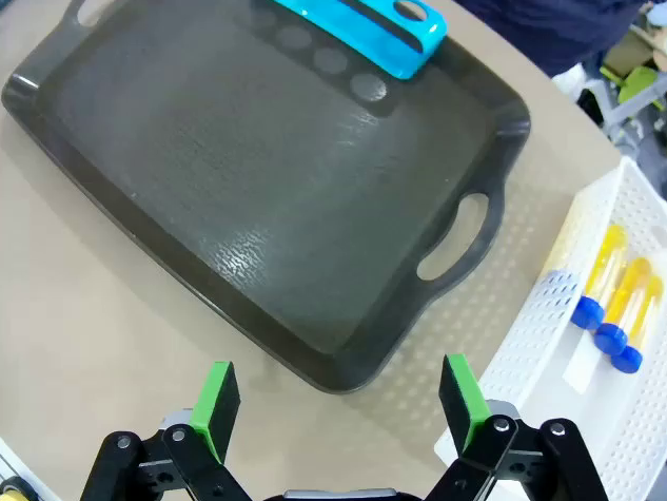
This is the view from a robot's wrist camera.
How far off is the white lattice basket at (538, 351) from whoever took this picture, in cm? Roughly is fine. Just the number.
22
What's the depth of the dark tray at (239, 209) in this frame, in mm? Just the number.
260
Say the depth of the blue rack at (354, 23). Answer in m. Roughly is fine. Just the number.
0.27
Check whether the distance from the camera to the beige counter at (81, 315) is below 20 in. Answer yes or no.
Yes.
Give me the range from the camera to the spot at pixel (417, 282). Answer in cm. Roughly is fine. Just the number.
26
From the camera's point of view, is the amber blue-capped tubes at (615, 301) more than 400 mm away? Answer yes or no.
No.
